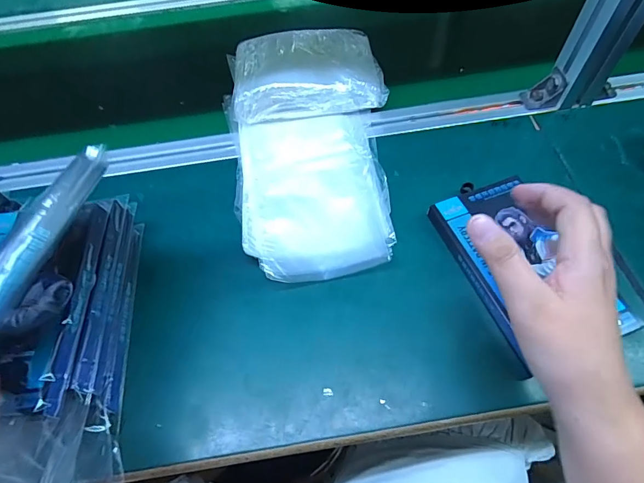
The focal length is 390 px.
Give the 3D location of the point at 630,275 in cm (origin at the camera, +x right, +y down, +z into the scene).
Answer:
(26.9, 3.0, 33.8)

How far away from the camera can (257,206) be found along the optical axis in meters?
0.381

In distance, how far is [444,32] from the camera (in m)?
0.741

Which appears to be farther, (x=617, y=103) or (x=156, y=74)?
(x=156, y=74)

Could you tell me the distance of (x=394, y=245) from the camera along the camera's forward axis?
0.363 m

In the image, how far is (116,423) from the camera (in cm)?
29.2

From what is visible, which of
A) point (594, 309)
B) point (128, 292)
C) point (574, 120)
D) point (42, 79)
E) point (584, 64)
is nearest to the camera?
point (594, 309)

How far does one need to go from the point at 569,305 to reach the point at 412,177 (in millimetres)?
224

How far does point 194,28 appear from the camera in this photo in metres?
0.583

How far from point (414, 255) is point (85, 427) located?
29.1 cm

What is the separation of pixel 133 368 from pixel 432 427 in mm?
239

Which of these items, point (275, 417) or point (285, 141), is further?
point (285, 141)

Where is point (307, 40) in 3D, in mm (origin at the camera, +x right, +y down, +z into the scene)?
(-18, -246, 474)

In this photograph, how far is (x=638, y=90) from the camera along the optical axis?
45.6 centimetres

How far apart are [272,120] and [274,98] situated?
0.103 feet

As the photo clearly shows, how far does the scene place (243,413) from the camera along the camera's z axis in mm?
301

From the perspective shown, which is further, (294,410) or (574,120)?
(574,120)

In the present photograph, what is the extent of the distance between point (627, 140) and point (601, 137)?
0.084 ft

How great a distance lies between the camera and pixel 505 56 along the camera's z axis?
753 millimetres

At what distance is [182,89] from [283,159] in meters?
0.321

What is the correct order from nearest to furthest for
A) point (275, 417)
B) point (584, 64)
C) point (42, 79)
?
point (275, 417) → point (584, 64) → point (42, 79)

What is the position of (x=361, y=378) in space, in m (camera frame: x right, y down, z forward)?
(0.031, 0.108, 0.308)

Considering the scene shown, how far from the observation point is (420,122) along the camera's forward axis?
1.487 feet
